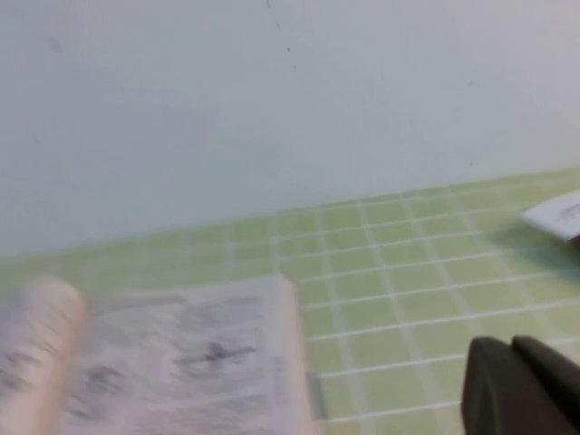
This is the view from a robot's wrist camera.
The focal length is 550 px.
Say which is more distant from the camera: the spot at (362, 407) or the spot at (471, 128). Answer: spot at (471, 128)
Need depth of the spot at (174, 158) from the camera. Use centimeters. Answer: 53.1
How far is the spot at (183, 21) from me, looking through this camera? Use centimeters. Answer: 46.7
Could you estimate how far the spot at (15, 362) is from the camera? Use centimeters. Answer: 39.8
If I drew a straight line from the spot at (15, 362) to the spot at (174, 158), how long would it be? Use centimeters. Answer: 22.9
